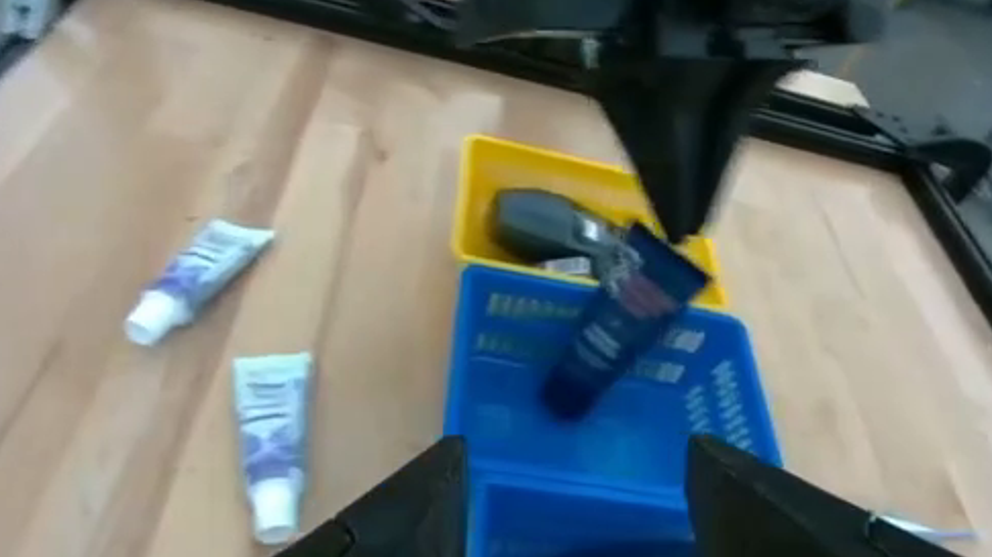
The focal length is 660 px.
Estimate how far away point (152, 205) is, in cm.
37.2
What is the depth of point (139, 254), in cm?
34.8
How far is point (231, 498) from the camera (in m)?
0.280
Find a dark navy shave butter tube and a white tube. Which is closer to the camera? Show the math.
Dark navy shave butter tube: at (652, 284), depth ≈ 28.7 cm
White tube: at (225, 245), depth ≈ 35.2 cm
Comparison: 28.7 < 35.2
Answer: dark navy shave butter tube
